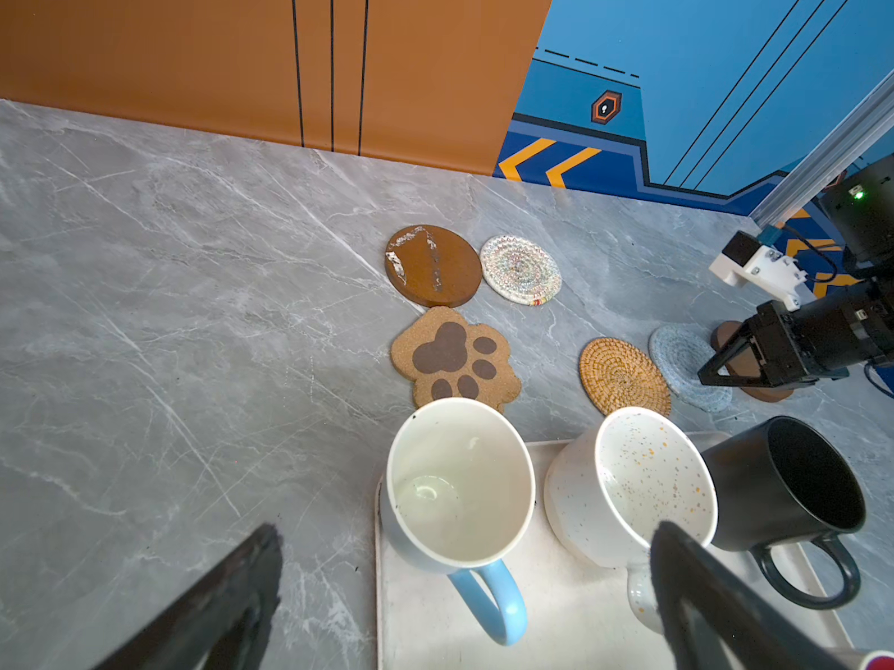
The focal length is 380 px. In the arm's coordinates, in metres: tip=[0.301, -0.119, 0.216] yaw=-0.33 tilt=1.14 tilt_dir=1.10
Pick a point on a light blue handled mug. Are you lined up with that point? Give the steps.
Light blue handled mug: pixel (456, 494)
Going straight down, the gripper lands at: (376, 607)
Gap right in the image ≈ 0.052 m
Gap up in the image ≈ 0.068 m
Image right, in the arm's axes = (cos(yaw), sin(yaw)) = (cos(-0.33), sin(-0.33)) = (0.946, -0.324)
Image up, in the arm's axes = (-sin(yaw), cos(yaw)) = (0.324, 0.946)
Move = gap right * image right + gap up * image up = 0.052 * (0.946, -0.324) + 0.068 * (0.324, 0.946) = (0.071, 0.047) m
New position = tip + move = (0.301, -0.119) + (0.071, 0.047) = (0.372, -0.072) m
Length of the move = sqrt(0.071^2 + 0.047^2) = 0.085 m
Lined up (within 0.02 m)? 0.085 >= 0.02, so no
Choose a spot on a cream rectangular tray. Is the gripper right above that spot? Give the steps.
Cream rectangular tray: pixel (584, 634)
Going straight down, the gripper lands at: (376, 607)
Gap right in the image ≈ 0.151 m
Gap up in the image ≈ -0.014 m
Image right, in the arm's axes = (cos(yaw), sin(yaw)) = (cos(-0.33), sin(-0.33)) = (0.946, -0.324)
Image up, in the arm's axes = (-sin(yaw), cos(yaw)) = (0.324, 0.946)
Move = gap right * image right + gap up * image up = 0.151 * (0.946, -0.324) + (-0.014) * (0.324, 0.946) = (0.138, -0.062) m
New position = tip + move = (0.301, -0.119) + (0.138, -0.062) = (0.439, -0.181) m
Length of the move = sqrt(0.138^2 + (-0.062)^2) = 0.151 m
Lined up (within 0.02 m)? 0.151 >= 0.02, so no
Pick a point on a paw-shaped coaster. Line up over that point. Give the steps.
Paw-shaped coaster: pixel (449, 354)
Going straight down, the gripper lands at: (376, 607)
Gap right in the image ≈ 0.042 m
Gap up in the image ≈ 0.189 m
Image right, in the arm's axes = (cos(yaw), sin(yaw)) = (cos(-0.33), sin(-0.33)) = (0.946, -0.324)
Image up, in the arm's axes = (-sin(yaw), cos(yaw)) = (0.324, 0.946)
Move = gap right * image right + gap up * image up = 0.042 * (0.946, -0.324) + 0.189 * (0.324, 0.946) = (0.101, 0.165) m
New position = tip + move = (0.301, -0.119) + (0.101, 0.165) = (0.402, 0.046) m
Length of the move = sqrt(0.101^2 + 0.165^2) = 0.193 m
Lined up before the move (within 0.02 m)? 0.193 >= 0.02, so no
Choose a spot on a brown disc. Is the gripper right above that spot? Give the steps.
Brown disc: pixel (430, 262)
Going straight down, the gripper lands at: (376, 607)
Gap right in the image ≈ 0.017 m
Gap up in the image ≈ 0.293 m
Image right, in the arm's axes = (cos(yaw), sin(yaw)) = (cos(-0.33), sin(-0.33)) = (0.946, -0.324)
Image up, in the arm's axes = (-sin(yaw), cos(yaw)) = (0.324, 0.946)
Move = gap right * image right + gap up * image up = 0.017 * (0.946, -0.324) + 0.293 * (0.324, 0.946) = (0.111, 0.272) m
New position = tip + move = (0.301, -0.119) + (0.111, 0.272) = (0.412, 0.153) m
Length of the move = sqrt(0.111^2 + 0.272^2) = 0.294 m
Lined up (within 0.02 m)? 0.294 >= 0.02, so no
